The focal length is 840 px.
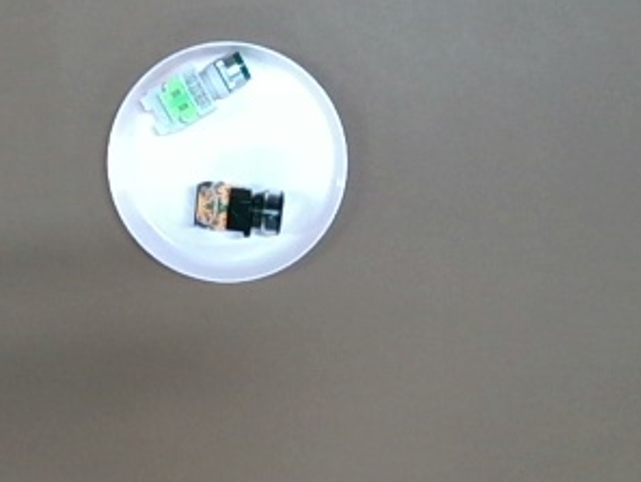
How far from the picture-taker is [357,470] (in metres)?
0.702

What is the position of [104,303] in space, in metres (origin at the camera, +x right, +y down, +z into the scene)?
(-0.176, 0.051, 0.666)

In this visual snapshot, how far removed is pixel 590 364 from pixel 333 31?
13.28 inches

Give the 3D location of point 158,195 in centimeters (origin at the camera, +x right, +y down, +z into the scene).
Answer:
(-12.9, -3.6, 65.3)

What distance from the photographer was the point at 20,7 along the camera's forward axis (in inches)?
24.63

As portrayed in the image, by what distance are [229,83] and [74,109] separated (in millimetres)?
127

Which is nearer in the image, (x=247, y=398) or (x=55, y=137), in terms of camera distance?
(x=55, y=137)

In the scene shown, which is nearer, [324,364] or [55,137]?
[55,137]

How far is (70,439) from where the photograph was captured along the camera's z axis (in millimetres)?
681

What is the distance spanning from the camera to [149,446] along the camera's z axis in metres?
0.686

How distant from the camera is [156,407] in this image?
682 mm

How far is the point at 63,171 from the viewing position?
0.647 m

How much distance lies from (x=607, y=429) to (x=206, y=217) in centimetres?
37.1

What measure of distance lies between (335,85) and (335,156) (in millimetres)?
56

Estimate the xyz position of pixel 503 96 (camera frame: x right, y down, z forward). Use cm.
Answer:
(14.0, -11.2, 66.5)

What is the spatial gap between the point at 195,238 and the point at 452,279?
20.8 cm

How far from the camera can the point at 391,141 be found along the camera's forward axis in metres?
0.663

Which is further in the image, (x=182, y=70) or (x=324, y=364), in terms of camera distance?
(x=324, y=364)

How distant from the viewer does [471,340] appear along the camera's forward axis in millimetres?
692

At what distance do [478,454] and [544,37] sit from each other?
33.8cm

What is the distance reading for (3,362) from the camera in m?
0.667
